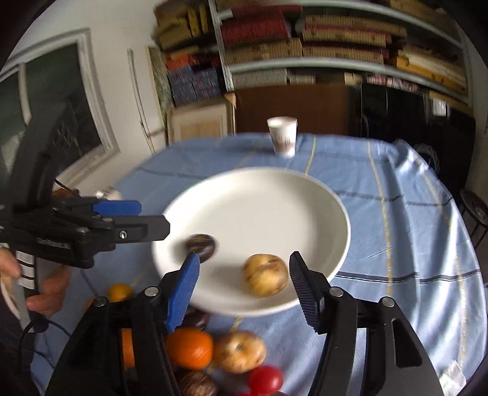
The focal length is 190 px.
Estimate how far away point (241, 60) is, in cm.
99.3
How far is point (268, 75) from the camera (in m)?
1.047
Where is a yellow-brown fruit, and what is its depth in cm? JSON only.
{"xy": [265, 275], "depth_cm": 16.1}
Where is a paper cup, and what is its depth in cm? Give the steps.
Location: (282, 140)
Edges: (270, 137), (296, 137)
Span in pixels = 296 - 270 = 26 px
Physical span ~ 6.2 cm
Distance from the camera = focal length * physical span / span in pixels = 190 * 6.2 / 26 = 45.3 cm
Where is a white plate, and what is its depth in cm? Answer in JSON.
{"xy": [274, 195], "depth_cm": 31.0}
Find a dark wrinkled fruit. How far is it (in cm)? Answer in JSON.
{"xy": [202, 245], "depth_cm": 21.7}
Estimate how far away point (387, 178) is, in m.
0.311
